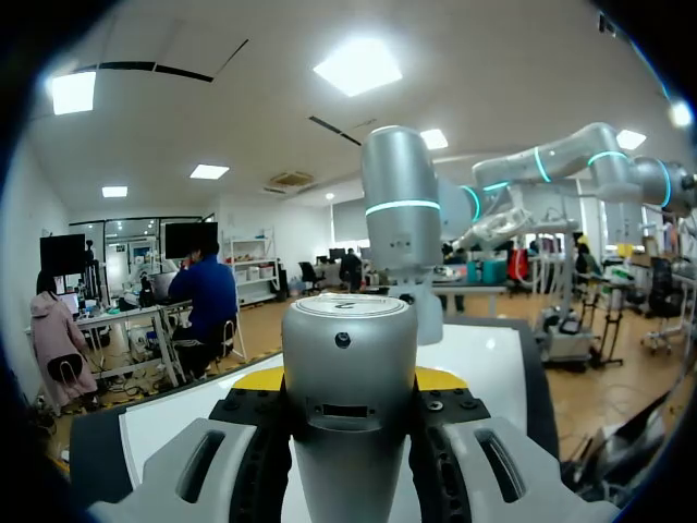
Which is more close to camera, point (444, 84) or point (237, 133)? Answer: Between point (237, 133) and point (444, 84), the nearer to the camera turns out to be point (444, 84).
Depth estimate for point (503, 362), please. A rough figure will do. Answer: The z-distance from the camera to point (503, 362) is 0.4 meters.
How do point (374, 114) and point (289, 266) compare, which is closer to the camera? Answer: Of point (374, 114) and point (289, 266), the shallower in depth is point (374, 114).
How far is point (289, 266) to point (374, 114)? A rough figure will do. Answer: Straight-line distance, point (289, 266) to point (374, 114): 4.2 meters.
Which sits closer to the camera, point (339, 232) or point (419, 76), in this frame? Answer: Of point (339, 232) and point (419, 76), nearest the camera position is point (419, 76).
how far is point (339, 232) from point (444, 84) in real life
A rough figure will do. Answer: Point (339, 232) lies at a distance from point (444, 84) of about 4.7 meters.
